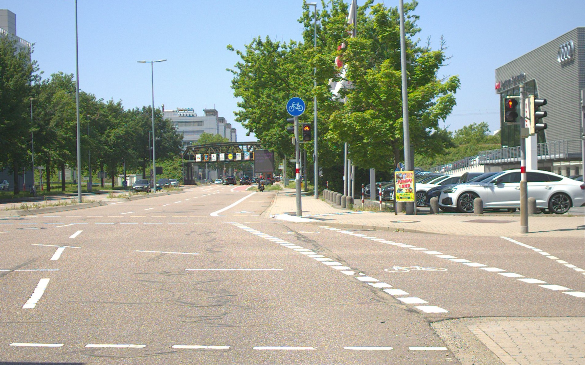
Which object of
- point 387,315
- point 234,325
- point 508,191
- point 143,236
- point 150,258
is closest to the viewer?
point 234,325

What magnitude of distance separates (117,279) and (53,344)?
522cm

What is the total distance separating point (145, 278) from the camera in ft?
45.5

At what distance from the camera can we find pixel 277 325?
9.83m

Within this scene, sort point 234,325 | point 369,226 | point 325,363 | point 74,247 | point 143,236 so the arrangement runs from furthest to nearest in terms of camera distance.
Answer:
point 369,226 > point 143,236 > point 74,247 > point 234,325 > point 325,363

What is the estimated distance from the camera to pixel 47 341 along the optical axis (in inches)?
348

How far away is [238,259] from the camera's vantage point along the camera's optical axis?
1682 centimetres

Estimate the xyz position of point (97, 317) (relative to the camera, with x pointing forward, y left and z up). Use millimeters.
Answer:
(10334, 1909, -1367)

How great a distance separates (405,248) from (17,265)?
680 centimetres

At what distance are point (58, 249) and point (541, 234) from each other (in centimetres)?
1042

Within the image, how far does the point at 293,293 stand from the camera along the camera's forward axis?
1219 cm

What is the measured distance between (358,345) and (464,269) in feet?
21.1

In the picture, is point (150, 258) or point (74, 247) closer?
point (150, 258)

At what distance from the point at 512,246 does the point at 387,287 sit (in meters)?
6.88

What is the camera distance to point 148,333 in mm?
9287

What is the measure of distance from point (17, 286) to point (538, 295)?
6.36 m

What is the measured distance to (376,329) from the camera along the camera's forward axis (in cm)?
963

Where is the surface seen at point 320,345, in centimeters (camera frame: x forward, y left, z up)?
(871, -25, -139)

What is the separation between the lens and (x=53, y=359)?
26.6 ft

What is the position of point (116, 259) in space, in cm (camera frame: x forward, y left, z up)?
(1679, 279, -129)

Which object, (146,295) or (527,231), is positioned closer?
(146,295)

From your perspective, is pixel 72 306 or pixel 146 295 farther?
pixel 146 295

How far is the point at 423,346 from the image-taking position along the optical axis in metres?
8.72
